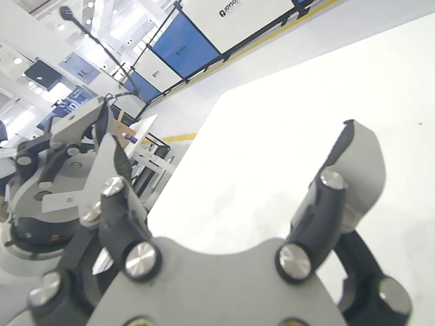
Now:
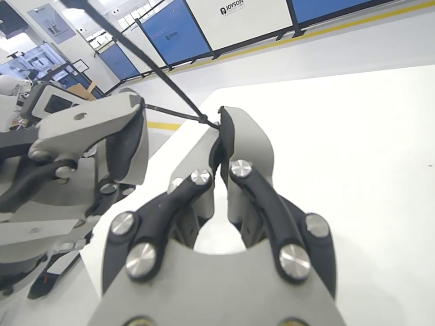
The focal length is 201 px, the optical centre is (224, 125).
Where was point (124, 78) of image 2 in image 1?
[148, 100]
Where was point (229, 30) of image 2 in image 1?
[233, 29]
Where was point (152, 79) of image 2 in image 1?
[172, 95]
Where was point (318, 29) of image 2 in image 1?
[322, 3]
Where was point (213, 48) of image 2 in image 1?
[221, 51]
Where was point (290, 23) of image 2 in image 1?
[291, 5]
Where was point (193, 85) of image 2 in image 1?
[210, 91]
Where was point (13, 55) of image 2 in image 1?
[56, 104]
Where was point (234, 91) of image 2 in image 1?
[238, 91]
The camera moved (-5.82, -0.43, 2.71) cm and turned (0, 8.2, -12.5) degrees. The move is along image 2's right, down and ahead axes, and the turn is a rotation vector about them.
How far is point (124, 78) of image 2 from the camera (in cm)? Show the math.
In image 1: (148, 100)
Lens distortion: small
Without the rotation = (148, 100) rotated by (0, -8.2, 12.5) degrees = (121, 78)
Parallax in x = 121 − 124 = -3 px, too small to triangulate
Depth ≈ 494.4 cm
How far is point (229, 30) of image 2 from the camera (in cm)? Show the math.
In image 1: (233, 29)
Lens distortion: small
Without the rotation = (233, 29) rotated by (0, -8.2, 12.5) degrees = (225, 30)
Parallax in x = 225 − 229 = -4 px, too small to triangulate
Depth ≈ 276.9 cm
